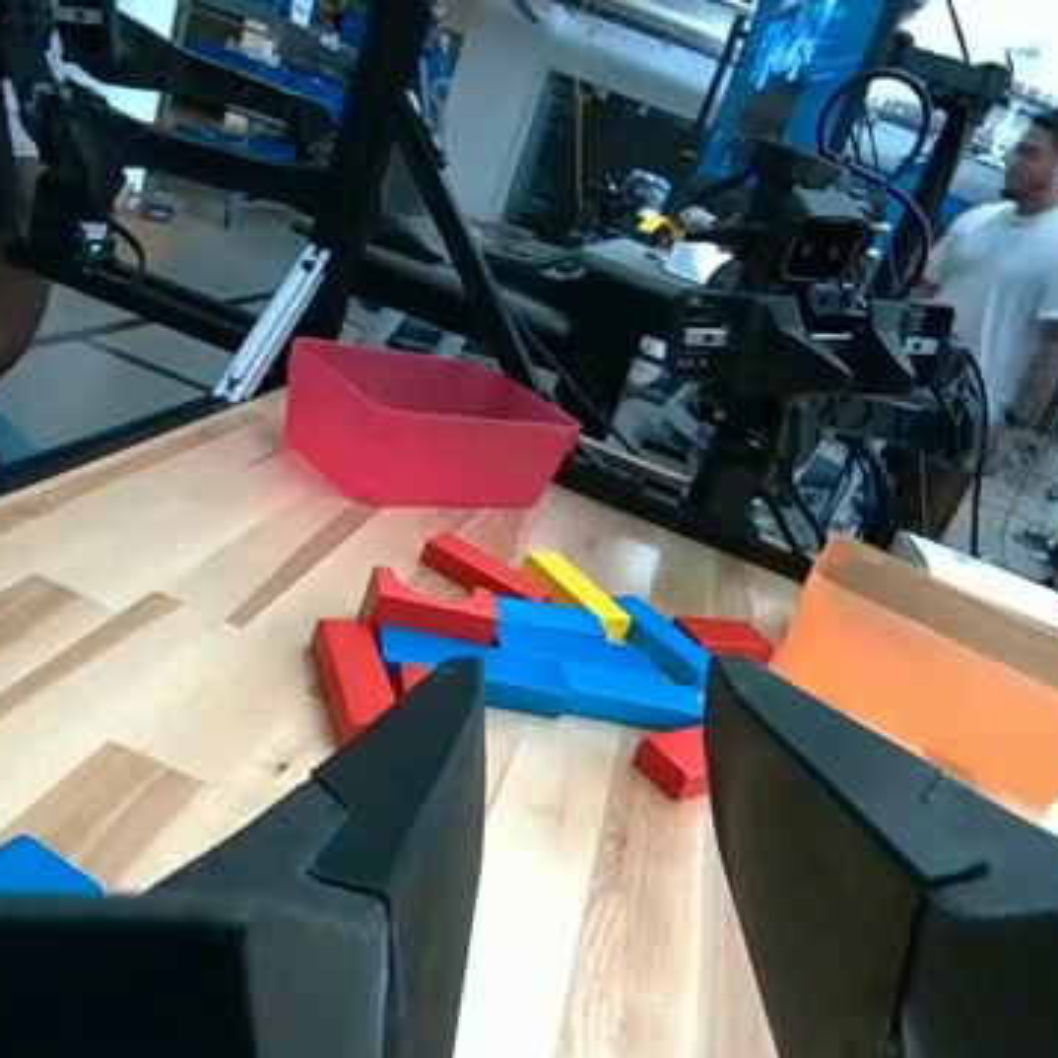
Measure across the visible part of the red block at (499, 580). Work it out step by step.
Real size ≈ 7.6 cm
Edges: (427, 544), (543, 602)
Apparent size = √((543 - 427)² + (602 - 544)²) = 130 px
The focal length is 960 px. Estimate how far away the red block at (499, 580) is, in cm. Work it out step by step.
Depth = focal length × real size / apparent size = 960 × 7.6 / 130 = 56.1 cm
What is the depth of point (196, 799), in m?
0.327
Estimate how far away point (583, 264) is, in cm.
112.5
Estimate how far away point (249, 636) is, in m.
0.428
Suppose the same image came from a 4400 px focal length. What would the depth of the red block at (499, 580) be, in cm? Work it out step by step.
Depth = focal length × real size / apparent size = 4400 × 7.6 / 130 = 257.2 cm
